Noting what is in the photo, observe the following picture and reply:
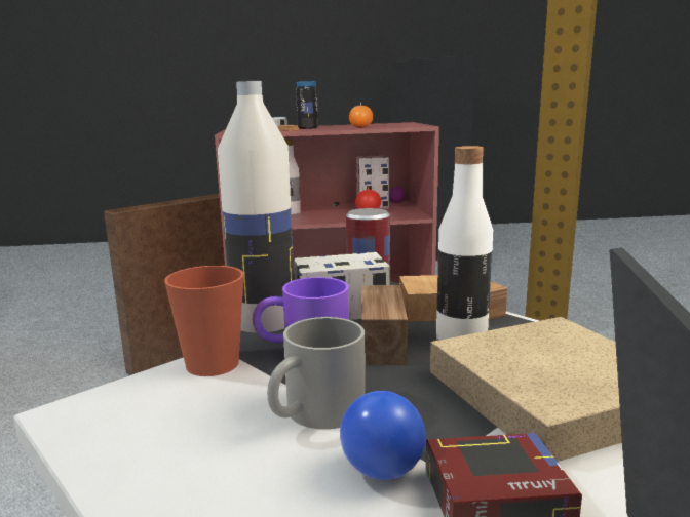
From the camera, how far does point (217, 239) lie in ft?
6.544

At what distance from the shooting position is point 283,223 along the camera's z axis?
707 mm

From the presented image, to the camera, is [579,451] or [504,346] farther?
[504,346]

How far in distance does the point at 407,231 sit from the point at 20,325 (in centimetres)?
168.5

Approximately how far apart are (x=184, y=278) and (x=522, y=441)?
0.391 m

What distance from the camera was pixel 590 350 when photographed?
0.582 m

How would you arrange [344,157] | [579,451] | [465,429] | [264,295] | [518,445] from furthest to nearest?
[344,157], [264,295], [465,429], [579,451], [518,445]

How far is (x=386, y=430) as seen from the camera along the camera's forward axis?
416mm

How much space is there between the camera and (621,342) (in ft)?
1.152

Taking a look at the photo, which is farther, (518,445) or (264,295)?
(264,295)

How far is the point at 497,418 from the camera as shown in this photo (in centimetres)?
51.3

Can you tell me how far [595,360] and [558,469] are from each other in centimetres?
17.9

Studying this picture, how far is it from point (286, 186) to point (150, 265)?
127.0 centimetres

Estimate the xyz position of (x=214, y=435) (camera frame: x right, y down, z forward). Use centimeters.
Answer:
(-11.8, 15.9, 50.5)

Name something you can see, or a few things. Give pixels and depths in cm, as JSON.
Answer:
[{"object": "ball", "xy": [382, 435], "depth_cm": 41.5}, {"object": "mug", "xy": [319, 371], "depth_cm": 49.8}, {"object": "block", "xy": [384, 325], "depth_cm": 62.3}, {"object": "box", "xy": [499, 478], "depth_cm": 40.4}]

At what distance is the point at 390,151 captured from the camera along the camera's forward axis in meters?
1.933

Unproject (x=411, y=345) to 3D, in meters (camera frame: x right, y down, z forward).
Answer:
(0.079, 0.104, 0.685)

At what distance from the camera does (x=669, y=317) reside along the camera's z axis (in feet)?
0.828
